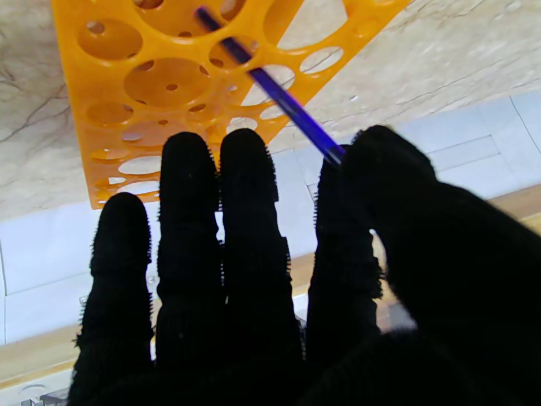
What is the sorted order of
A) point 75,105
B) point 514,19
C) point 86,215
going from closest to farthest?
point 75,105, point 514,19, point 86,215

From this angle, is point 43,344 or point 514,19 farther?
point 43,344

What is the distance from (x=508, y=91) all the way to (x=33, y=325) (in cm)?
58.6

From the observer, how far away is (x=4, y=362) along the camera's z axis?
285mm

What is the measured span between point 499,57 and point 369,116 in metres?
0.115

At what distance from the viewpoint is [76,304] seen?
12.04 inches

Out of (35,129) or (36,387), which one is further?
(36,387)

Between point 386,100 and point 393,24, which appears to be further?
point 386,100

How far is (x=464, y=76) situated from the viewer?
0.297m

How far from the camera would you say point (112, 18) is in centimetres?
7.3

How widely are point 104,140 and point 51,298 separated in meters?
0.268

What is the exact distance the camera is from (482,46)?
0.252 m

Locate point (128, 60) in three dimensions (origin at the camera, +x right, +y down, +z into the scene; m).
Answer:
(-0.043, -0.043, 0.089)

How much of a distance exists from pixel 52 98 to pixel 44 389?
28.0cm

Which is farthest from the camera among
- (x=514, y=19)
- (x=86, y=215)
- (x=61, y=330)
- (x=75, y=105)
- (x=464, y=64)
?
(x=86, y=215)

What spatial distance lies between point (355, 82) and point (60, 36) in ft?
0.718

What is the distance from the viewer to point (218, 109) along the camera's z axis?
134 mm

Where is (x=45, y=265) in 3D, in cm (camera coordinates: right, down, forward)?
(-24.2, 6.7, 31.3)

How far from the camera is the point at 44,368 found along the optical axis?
0.286 meters

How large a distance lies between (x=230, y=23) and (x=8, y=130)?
18.0 cm

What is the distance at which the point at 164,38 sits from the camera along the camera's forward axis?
8.5 centimetres

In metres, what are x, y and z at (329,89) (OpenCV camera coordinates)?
(0.046, -0.090, 0.248)

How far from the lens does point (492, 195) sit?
38.3cm
